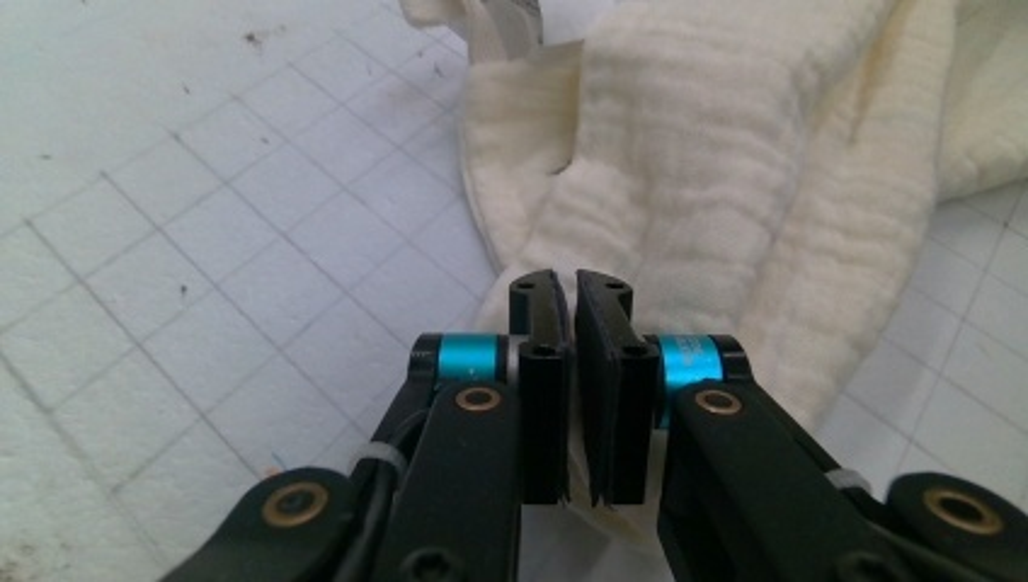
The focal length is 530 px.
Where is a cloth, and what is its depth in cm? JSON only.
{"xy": [730, 183], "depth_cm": 9.9}
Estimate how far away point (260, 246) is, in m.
0.13
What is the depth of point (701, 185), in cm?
10.5
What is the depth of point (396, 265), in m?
0.13
